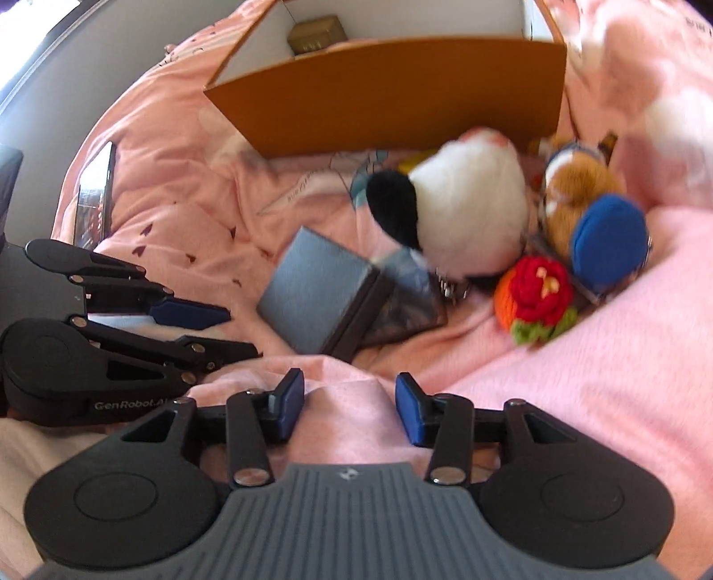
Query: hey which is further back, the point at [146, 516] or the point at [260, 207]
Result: The point at [260, 207].
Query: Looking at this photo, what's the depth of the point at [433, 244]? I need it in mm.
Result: About 177mm.
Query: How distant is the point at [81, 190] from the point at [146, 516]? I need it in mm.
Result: About 410mm.
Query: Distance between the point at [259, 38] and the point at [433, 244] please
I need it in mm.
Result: About 327mm.
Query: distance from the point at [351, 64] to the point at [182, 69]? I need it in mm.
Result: About 296mm.
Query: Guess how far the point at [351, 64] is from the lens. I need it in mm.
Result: About 199mm.
